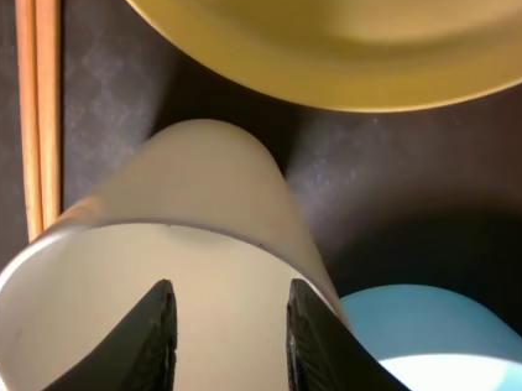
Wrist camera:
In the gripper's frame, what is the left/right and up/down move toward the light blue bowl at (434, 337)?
You'd move 73 millimeters to the right and 41 millimeters down.
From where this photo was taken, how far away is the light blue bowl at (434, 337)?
About 140 millimeters.
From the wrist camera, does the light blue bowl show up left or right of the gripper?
Hmm, right.
